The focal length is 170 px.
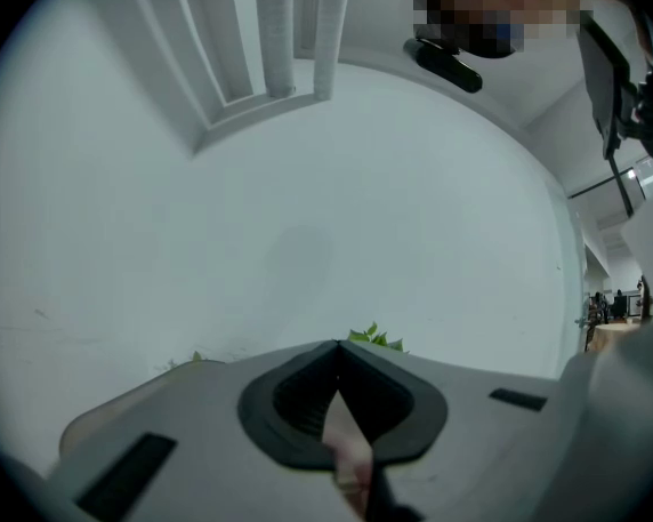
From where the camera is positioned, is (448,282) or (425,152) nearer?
(448,282)

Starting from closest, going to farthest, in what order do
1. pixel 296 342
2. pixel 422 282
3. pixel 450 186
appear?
pixel 296 342 → pixel 422 282 → pixel 450 186

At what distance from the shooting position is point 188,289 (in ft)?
1.567

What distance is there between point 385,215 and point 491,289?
0.594 m

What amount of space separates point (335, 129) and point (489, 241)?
2.782ft

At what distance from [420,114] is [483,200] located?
56.6cm

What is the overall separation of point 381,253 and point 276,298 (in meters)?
0.362

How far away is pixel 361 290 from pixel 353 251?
0.411 feet

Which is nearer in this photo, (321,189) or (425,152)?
(321,189)

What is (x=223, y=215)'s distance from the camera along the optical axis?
1.715 feet

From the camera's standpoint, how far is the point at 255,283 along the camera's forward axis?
50.1 cm

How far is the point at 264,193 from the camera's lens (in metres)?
0.545

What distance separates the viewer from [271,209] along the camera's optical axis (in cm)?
53.9

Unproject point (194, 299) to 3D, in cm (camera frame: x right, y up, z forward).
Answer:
(-42.4, -12.5, 47.5)

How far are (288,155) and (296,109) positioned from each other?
0.291 meters

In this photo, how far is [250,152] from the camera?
1.853ft

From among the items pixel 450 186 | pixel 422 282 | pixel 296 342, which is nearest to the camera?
pixel 296 342

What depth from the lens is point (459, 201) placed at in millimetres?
614

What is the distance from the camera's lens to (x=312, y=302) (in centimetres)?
50.8

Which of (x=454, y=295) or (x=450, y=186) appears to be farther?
(x=450, y=186)

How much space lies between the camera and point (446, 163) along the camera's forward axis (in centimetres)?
64.0

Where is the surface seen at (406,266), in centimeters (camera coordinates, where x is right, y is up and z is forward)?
(27.3, -2.0, 54.9)

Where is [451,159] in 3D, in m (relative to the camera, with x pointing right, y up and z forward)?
(0.607, 0.501, 0.650)
